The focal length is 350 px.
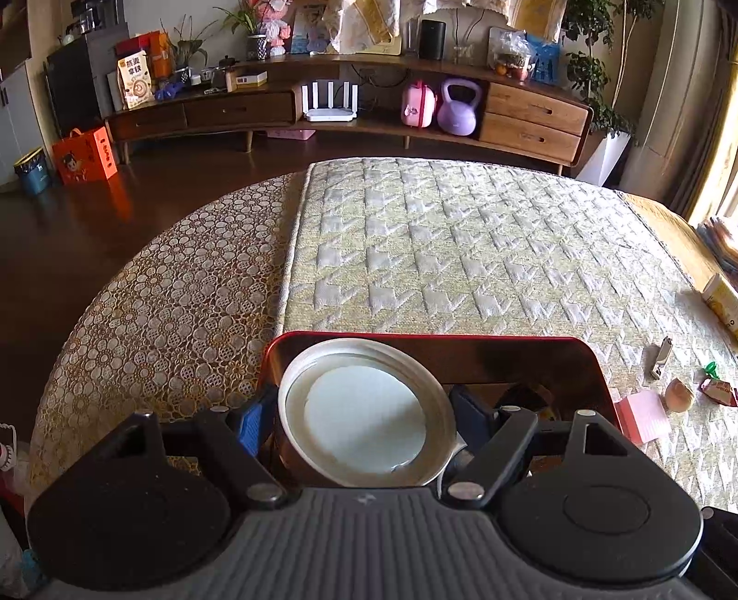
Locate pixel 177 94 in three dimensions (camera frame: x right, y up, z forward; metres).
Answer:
(-0.971, 1.105, 1.345)

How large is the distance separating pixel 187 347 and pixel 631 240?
1.731 feet

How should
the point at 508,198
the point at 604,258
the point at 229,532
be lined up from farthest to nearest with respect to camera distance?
the point at 508,198, the point at 604,258, the point at 229,532

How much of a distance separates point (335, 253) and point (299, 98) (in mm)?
1414

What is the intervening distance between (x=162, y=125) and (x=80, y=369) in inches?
68.37

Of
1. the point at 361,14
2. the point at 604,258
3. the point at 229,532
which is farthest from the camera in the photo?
the point at 361,14

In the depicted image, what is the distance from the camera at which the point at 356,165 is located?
0.398m

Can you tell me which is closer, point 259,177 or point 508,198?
point 508,198

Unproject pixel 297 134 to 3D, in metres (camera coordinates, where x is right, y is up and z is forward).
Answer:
(-0.345, 0.882, 1.580)

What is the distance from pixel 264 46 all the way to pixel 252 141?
52.9 centimetres

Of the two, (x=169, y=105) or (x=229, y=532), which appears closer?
(x=229, y=532)

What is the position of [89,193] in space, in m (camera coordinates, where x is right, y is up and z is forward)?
(-1.523, 0.633, 1.379)

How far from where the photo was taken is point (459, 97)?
130.0 centimetres

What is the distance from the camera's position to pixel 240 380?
22.2cm

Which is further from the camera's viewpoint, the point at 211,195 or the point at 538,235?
the point at 211,195

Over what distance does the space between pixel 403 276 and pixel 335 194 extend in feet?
0.438

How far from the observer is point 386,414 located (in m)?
0.125

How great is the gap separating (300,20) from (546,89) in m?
1.229

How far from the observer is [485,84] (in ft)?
3.930

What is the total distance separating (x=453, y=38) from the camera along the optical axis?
1.287m

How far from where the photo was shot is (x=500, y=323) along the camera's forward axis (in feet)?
0.851

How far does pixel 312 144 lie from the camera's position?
1580mm

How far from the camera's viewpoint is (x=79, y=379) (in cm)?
20.7
